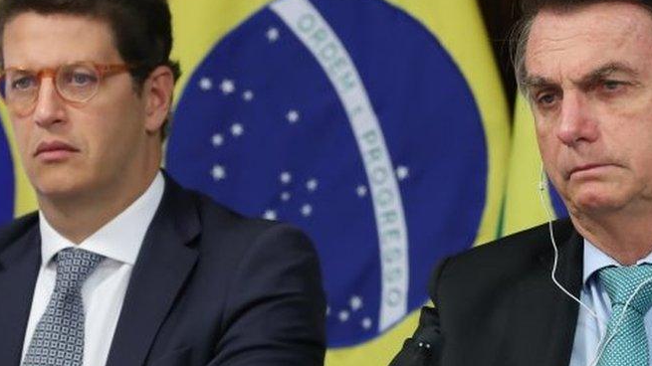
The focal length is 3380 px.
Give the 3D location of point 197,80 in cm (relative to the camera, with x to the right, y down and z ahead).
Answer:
(-29, -23, 768)

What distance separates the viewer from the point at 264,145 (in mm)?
7669

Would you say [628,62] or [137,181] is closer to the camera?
[628,62]

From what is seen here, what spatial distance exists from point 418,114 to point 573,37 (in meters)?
2.67

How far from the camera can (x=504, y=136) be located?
7372 mm

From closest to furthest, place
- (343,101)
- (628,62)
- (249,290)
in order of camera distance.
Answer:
1. (628,62)
2. (249,290)
3. (343,101)

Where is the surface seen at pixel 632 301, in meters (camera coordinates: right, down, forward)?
(0.43, 0.17, 4.76)

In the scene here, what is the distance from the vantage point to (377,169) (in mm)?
7527

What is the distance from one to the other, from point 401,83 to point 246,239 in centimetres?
151

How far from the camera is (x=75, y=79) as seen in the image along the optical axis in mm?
6159

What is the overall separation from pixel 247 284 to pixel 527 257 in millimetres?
802

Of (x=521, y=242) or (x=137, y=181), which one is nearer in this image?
(x=521, y=242)

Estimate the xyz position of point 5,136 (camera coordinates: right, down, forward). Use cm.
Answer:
(-78, -11, 826)

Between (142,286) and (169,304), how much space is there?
8cm

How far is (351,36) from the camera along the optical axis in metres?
7.61

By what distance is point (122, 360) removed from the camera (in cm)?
578

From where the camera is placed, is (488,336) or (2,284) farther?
(2,284)

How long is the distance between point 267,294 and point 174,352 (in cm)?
21

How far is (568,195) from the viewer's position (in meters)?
4.76

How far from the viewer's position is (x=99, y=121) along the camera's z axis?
6.16 metres

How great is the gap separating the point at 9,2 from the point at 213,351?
88cm

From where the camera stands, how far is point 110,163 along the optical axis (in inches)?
241

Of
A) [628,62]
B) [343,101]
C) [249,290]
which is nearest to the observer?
[628,62]
